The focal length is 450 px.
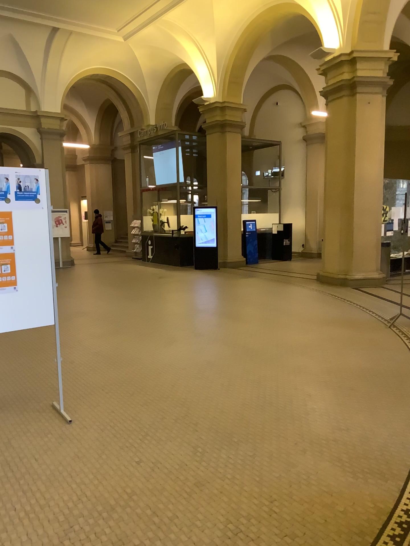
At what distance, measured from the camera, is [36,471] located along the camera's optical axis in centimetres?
278

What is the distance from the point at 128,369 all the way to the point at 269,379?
1423 millimetres

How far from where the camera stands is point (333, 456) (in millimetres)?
2906

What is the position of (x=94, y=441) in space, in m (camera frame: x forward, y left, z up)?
(3.14, 0.76, -1.21)

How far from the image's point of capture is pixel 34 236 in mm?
3387

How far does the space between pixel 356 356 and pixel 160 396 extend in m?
2.21

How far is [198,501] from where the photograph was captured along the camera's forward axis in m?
2.47

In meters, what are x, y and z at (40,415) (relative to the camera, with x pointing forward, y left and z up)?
(3.54, 1.28, -1.17)

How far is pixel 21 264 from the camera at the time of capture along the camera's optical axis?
3.37 meters

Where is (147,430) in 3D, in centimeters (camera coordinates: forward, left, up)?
(329, 41, -119)

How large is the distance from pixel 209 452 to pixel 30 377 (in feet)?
7.08

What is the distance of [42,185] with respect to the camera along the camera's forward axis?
3.42m

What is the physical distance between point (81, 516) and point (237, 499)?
0.83m

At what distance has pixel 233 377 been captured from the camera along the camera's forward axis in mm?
4332

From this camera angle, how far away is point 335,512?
238cm

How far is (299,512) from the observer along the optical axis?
2.38 meters
